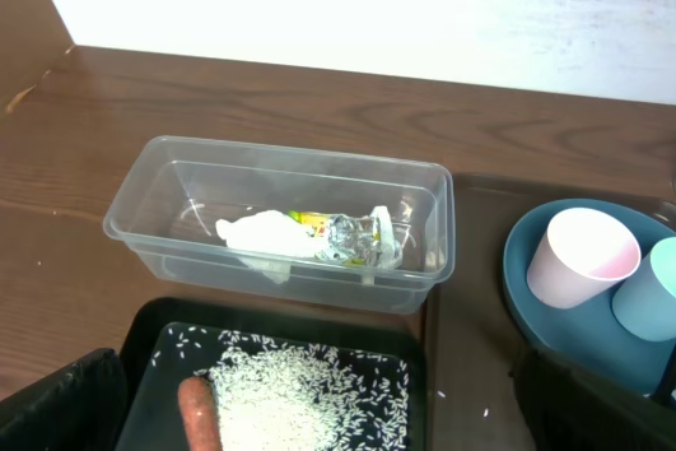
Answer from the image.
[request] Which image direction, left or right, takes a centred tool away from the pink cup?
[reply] Left
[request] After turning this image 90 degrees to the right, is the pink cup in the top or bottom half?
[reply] Bottom
